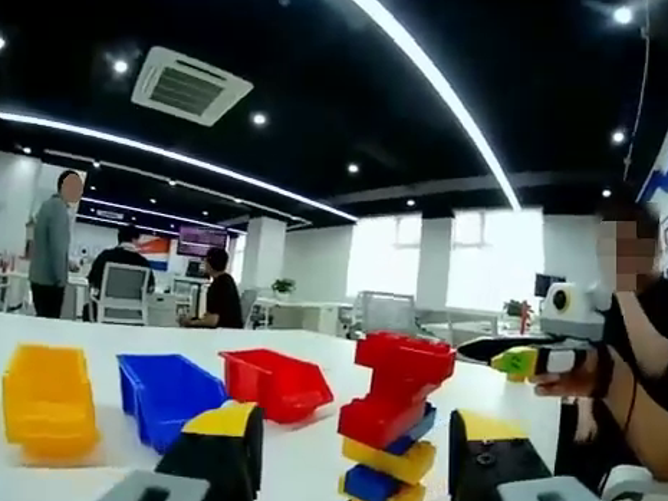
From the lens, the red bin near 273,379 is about 40.5 cm away.
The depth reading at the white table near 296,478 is 25.3 cm.
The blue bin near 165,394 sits 36.8 cm from the camera.
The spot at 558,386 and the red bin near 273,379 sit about 39.1 cm from each other.
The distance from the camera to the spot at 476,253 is 427.7 cm.
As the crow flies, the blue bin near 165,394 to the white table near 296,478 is 24.4 cm.
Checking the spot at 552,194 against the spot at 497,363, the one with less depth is the spot at 497,363.
